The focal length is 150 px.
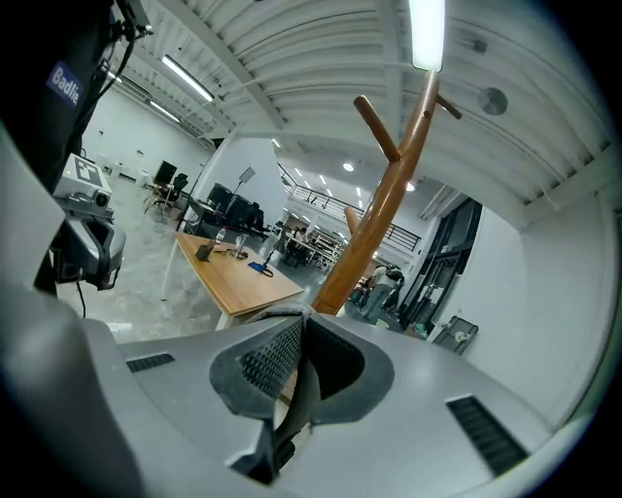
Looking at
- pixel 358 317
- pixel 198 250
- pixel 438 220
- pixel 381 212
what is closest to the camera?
pixel 381 212

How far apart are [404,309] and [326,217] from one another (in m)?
3.988

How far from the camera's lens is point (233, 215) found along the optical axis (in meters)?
3.486

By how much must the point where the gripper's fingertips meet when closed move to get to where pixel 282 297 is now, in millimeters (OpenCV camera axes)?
(-215, 379, 1045)

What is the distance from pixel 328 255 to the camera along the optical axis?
494.7 centimetres

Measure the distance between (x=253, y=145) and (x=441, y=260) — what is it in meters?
5.810

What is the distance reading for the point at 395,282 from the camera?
263.0cm

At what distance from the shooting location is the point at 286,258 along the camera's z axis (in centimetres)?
414.5

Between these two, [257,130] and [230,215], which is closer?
[257,130]

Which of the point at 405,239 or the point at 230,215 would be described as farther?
the point at 405,239

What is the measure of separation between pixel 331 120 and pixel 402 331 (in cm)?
470.0

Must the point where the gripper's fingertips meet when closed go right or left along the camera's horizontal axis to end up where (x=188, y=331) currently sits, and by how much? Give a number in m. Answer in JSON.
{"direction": "left", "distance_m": 1.090}

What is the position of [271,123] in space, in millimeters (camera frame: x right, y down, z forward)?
(-663, -2136, 2104)

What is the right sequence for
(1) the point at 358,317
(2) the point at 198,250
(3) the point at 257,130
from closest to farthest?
(2) the point at 198,250
(3) the point at 257,130
(1) the point at 358,317

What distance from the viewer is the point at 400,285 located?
4370mm

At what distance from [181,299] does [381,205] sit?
1.939m

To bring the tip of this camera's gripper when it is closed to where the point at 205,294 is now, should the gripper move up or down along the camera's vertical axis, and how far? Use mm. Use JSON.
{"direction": "down", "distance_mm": 562}

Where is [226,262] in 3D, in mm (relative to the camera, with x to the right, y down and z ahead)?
(-688, 147, 1126)

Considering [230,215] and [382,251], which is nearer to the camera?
[230,215]

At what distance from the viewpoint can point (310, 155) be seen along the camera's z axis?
4.002 metres

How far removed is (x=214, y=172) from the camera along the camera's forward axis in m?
2.735

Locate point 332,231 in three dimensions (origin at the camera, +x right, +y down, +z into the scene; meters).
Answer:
(0.824, -0.441, 5.095)

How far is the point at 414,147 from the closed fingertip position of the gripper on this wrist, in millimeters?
218

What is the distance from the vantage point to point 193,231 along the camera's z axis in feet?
7.480

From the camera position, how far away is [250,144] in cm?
305.0

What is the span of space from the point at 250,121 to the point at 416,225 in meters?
6.212

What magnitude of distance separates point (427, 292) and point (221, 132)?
6676 millimetres
